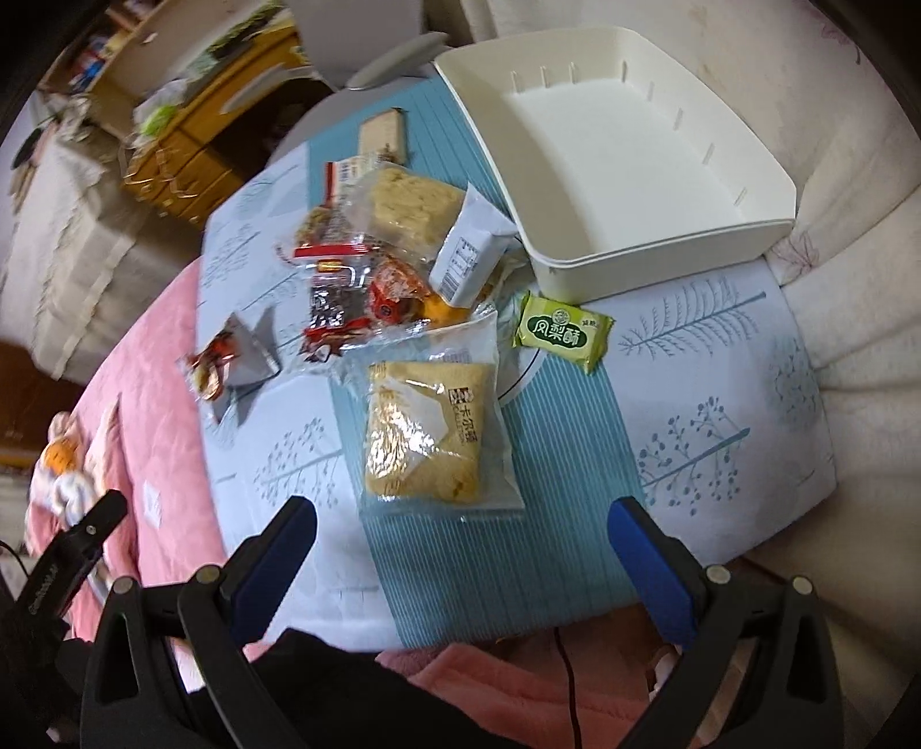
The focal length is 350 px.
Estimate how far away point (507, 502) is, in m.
0.26
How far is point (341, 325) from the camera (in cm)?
31.5
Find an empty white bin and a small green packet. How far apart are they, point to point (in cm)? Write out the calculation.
Empty white bin: pixel (628, 150), depth: about 28.5 cm
Small green packet: pixel (564, 332), depth: about 26.3 cm
Offset in the image plane: about 24.0 cm
Depth offset = 28.5 - 26.3 = 2.2 cm
Total distance = sqrt(offset in the image plane^2 + depth offset^2) = sqrt(24.0^2 + 2.2^2) = 24.1 cm
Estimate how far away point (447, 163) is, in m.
0.34
